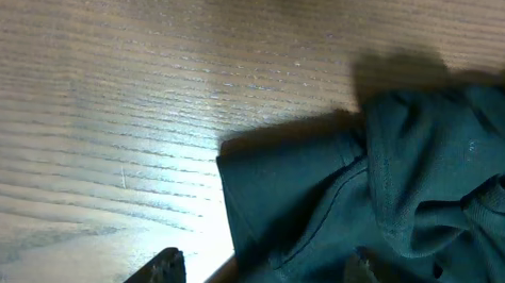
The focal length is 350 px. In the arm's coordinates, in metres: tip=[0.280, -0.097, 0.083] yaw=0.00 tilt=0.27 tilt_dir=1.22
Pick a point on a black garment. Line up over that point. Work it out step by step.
Black garment: at (459, 188)
Going straight down, the gripper lands at: (250, 175)
Offset right in the picture ~ 0.099 m
Offset up in the picture ~ -0.002 m
Picture right, in the arm's axes = (cos(yaw), sin(yaw)) = (cos(0.00), sin(0.00)) = (1.000, 0.000)
Picture up, in the arm's axes = (-sin(yaw), cos(yaw)) = (0.000, 1.000)
Move = offset right * picture right + offset up * picture up = 0.099 * (1.000, 0.000) + (-0.002) * (0.000, 1.000) = (0.099, -0.002) m
New position = tip + move = (0.280, -0.097) + (0.099, -0.002) = (0.379, -0.099) m
Length of the move = sqrt(0.099**2 + (-0.002)**2) = 0.099 m
Lined up already (within 0.02 m)? 0.099 >= 0.02, so no
